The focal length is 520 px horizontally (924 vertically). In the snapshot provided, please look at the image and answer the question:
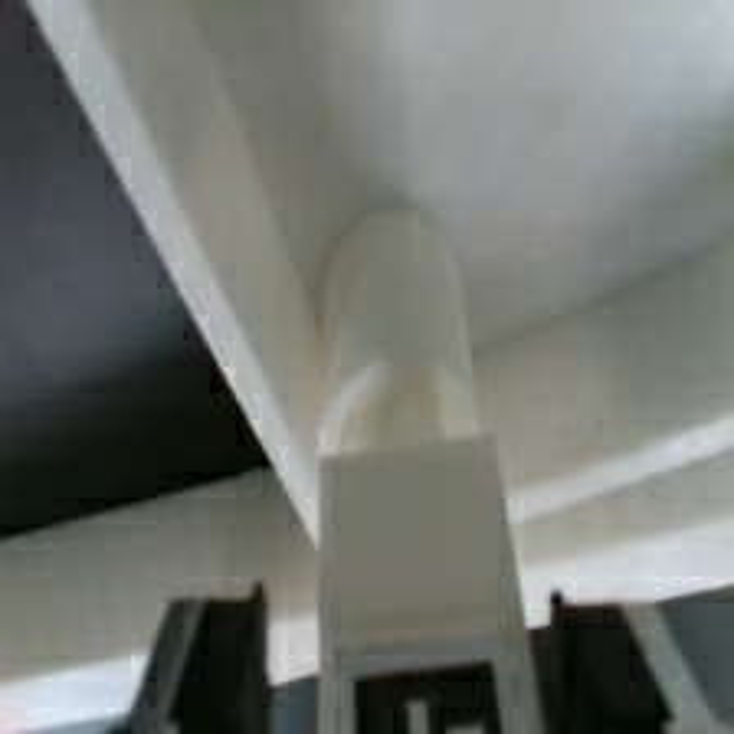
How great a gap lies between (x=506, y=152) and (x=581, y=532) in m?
0.056

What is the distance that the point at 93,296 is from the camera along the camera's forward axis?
0.422 ft

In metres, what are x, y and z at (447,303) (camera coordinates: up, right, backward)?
(0.007, 0.017, -0.114)

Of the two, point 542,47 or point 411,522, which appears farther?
point 542,47

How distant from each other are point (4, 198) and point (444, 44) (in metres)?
0.098

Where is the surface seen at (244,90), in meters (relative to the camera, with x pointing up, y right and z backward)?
(0.030, -0.026, -0.103)

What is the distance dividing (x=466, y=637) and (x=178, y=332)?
0.094 metres

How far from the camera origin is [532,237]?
0.398 feet

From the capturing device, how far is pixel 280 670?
0.490ft

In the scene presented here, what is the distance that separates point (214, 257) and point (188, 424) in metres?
0.068

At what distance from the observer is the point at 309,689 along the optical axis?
0.228m

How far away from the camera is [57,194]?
0.115 m

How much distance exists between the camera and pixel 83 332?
0.439ft

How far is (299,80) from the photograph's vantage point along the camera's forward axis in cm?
10.3

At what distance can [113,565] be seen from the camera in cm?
16.0

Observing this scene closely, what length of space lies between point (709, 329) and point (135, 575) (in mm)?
162

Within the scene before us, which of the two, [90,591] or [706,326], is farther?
[90,591]

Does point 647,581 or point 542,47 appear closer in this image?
point 542,47

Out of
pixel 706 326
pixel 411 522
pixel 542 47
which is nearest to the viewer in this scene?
pixel 411 522

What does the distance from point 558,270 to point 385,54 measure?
0.054 m

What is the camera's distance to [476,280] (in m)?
0.127

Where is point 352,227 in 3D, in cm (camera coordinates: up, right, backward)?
(1.7, -0.5, -11.9)

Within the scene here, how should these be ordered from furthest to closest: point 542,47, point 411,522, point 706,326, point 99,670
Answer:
point 99,670, point 706,326, point 542,47, point 411,522
